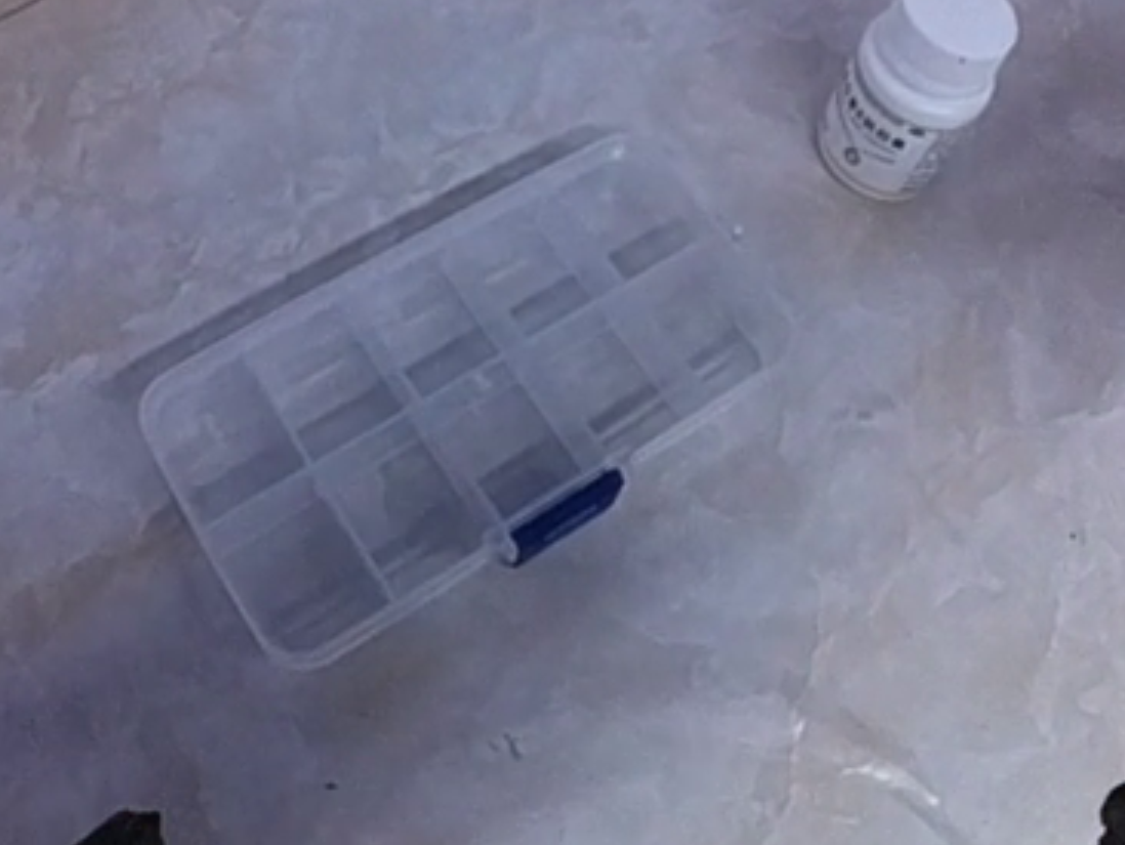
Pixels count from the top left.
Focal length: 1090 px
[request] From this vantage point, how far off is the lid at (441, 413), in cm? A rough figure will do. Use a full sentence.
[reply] Measured from the camera, the lid at (441, 413) is 23 cm away.
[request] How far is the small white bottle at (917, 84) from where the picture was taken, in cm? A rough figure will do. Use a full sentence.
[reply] The distance between the lens and the small white bottle at (917, 84) is 23 cm.
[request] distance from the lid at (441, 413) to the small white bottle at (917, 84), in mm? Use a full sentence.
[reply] The distance separating the lid at (441, 413) and the small white bottle at (917, 84) is roughly 128 mm.
